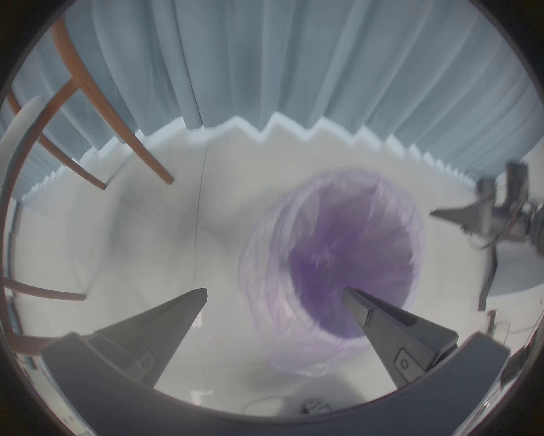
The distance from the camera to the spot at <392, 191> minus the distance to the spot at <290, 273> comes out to 4 cm.
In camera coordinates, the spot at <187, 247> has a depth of 36 cm.
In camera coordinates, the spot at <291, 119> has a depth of 50 cm.
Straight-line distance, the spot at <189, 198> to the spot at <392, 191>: 48 cm.
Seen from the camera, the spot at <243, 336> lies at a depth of 31 cm.
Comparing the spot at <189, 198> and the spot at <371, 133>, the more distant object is the spot at <371, 133>.
